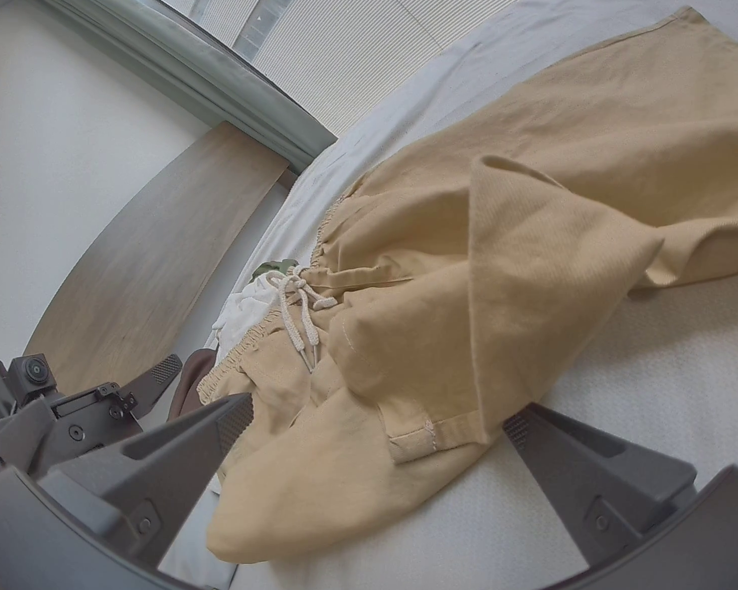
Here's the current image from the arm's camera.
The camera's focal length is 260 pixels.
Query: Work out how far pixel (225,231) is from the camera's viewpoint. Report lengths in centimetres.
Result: 87.1cm
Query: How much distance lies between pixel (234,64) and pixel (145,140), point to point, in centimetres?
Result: 48.7cm
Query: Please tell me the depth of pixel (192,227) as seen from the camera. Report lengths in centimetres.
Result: 79.5cm
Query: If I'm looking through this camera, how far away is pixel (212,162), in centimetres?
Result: 89.8cm
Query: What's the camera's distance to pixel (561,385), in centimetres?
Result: 8.4cm
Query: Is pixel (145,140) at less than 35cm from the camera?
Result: no
